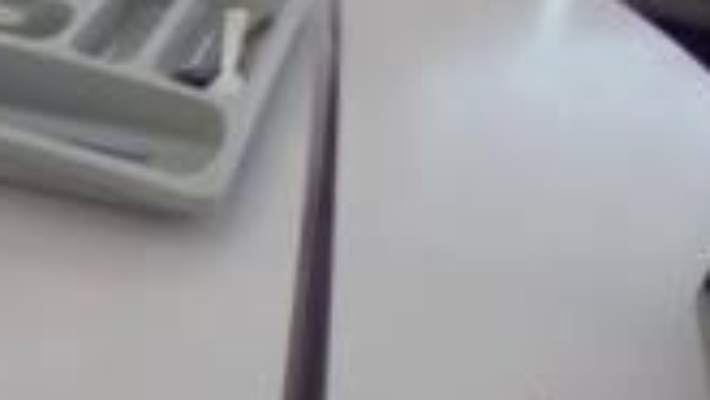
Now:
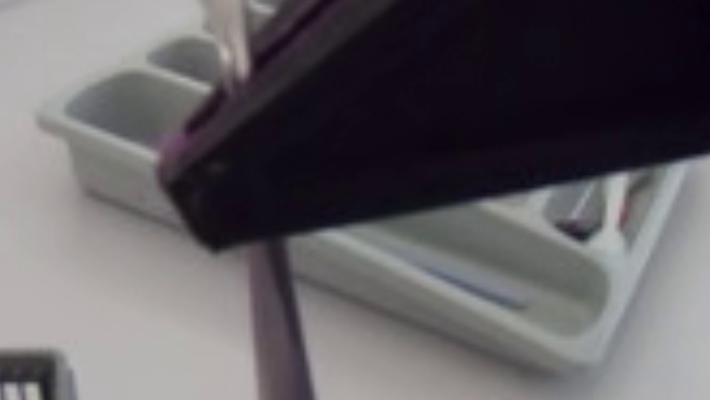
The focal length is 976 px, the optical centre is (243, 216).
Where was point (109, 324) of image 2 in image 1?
out of view
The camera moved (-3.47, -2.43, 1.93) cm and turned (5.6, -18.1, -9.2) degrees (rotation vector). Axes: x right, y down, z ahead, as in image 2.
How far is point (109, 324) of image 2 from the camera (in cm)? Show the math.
In image 1: out of view, so can't triangulate
Estimated depth ≈ 51.7 cm
